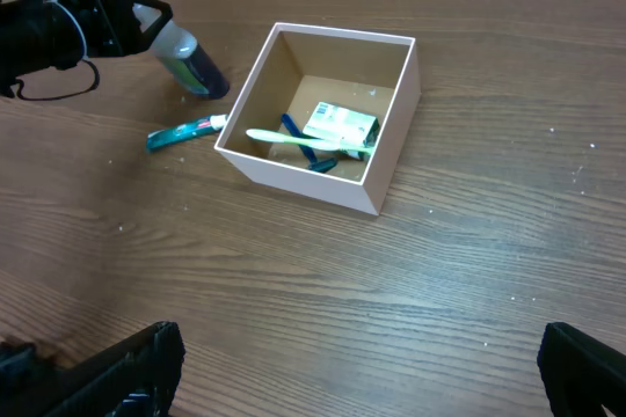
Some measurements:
Is the toothbrush at x=263, y=134 still farther away than 20 cm along the line the tool tip is pointing? Return a boolean.
True
Quick one: lateral offset from the jaws to the toothbrush at x=263, y=134?
Left by 11.7 cm.
